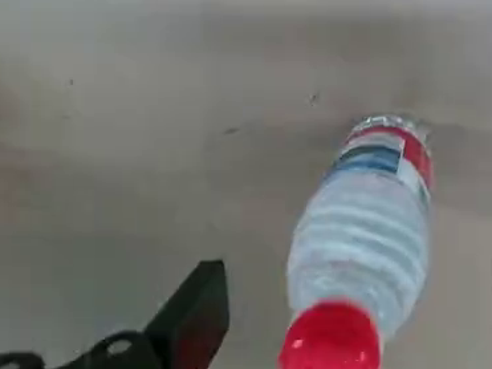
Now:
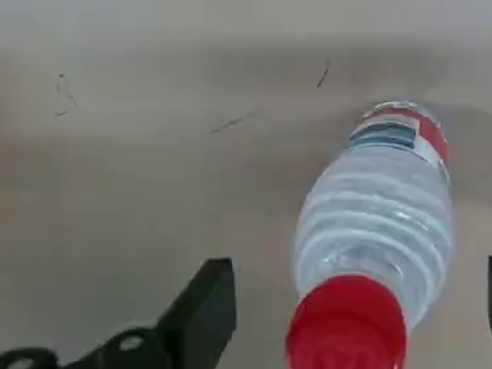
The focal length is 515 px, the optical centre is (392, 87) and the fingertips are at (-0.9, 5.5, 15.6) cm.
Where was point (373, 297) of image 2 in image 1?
[351, 322]
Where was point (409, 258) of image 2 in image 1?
[384, 283]
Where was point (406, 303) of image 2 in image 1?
[384, 319]
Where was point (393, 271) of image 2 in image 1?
[370, 296]
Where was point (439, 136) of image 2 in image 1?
[423, 153]
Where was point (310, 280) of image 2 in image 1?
[303, 297]
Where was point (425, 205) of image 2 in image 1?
[401, 235]
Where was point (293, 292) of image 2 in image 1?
[286, 307]
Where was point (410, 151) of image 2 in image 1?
[392, 178]
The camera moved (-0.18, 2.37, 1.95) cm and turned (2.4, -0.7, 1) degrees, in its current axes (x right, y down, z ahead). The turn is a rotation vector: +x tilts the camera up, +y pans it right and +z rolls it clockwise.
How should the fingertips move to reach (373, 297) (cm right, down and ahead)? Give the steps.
In image 1: (351, 322)
Lens distortion: small
With the camera's turn undone = (351, 322) rotated by (-2.4, 0.7, -1) degrees = (361, 349)
Shift in y = 349 − 297 = 52 px
Pixels from centre = 349 − 87 = 262 px
Depth = (focal length × move down − pixels from centre × move ahead) / shift = (515 × 2.37 − 262 × 1.95) / 52 = (1220.55 − 510.9) / 52 = 709.65 / 52 = 13.6 cm
Right of the camera = (x − centre x) × depth / focal length = (373 − 392) × 13.6 / 515 = -0.5 cm
Down from the camera = (y − centre y) × depth / focal length = (297 − 87) × 13.6 / 515 = 5.5 cm
Offset = (right, down, depth) − fingertips = (-0.5, 5.5, 13.6) − (-0.9, 5.5, 15.6) = (0.4, 0.0, -2.0) cm
Between the fingers? yes
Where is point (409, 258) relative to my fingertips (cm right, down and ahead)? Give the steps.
In image 1: (384, 283)
Lens distortion: small
With the camera's turn undone = (384, 283) rotated by (-2.4, 0.7, -1) degrees = (394, 308)
Shift in y = 308 − 258 = 50 px
Pixels from centre = 308 − 87 = 221 px
Depth = (focal length × move down − pixels from centre × move ahead) / shift = (515 × 2.37 − 221 × 1.95) / 50 = (1220.55 − 430.95) / 50 = 789.6 / 50 = 15.8 cm
Right of the camera = (x − centre x) × depth / focal length = (409 − 392) × 15.8 / 515 = 0.5 cm
Down from the camera = (y − centre y) × depth / focal length = (258 − 87) × 15.8 / 515 = 5.2 cm
Offset = (right, down, depth) − fingertips = (0.5, 5.2, 15.8) − (-0.9, 5.5, 15.6) = (1.4, -0.3, 0.2) cm
Between the fingers? yes
